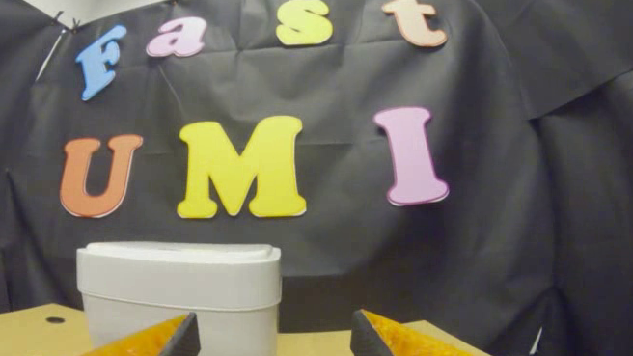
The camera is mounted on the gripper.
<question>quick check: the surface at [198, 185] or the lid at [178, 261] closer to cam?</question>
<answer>The lid at [178, 261]</answer>
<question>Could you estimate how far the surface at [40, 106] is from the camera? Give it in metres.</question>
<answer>0.807 metres</answer>
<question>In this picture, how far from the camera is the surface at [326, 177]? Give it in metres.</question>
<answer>0.782 metres</answer>
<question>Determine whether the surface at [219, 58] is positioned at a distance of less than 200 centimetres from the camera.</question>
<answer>Yes</answer>
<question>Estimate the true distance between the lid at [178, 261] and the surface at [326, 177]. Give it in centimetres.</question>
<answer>58.4 centimetres</answer>
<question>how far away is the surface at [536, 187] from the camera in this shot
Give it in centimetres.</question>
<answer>73.6 centimetres</answer>
